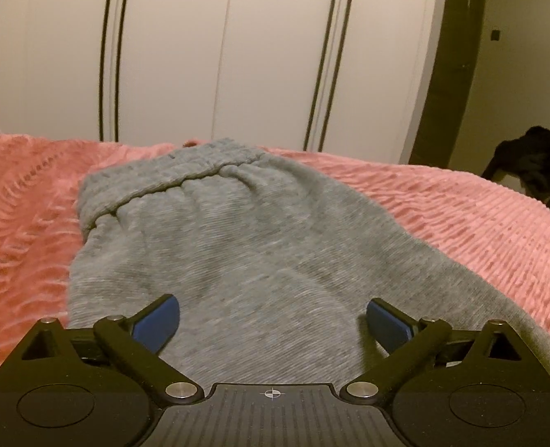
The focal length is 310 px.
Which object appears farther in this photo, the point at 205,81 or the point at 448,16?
the point at 448,16

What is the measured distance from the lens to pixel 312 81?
1.085m

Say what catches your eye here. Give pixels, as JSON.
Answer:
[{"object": "soft grey knitted pants", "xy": [230, 251]}]

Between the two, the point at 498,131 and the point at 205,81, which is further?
the point at 498,131

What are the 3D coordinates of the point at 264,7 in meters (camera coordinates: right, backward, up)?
(-0.035, -0.884, 0.760)

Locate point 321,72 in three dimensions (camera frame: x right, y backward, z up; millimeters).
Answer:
(182, -1075, 581)

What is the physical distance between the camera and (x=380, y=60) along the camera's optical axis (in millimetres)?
1102

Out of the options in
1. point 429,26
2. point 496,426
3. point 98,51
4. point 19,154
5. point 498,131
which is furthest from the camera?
point 498,131

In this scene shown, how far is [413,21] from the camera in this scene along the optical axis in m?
1.034

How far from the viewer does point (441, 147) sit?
7.498 ft

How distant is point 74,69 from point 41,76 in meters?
0.136

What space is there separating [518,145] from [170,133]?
2.018 meters

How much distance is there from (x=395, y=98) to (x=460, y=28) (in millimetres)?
1628

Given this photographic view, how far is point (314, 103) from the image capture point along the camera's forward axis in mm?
1133

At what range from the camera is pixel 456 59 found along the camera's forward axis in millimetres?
1960

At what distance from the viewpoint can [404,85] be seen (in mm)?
1192

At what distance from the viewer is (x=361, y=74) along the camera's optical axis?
1.117 meters

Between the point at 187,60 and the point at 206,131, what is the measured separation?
277mm
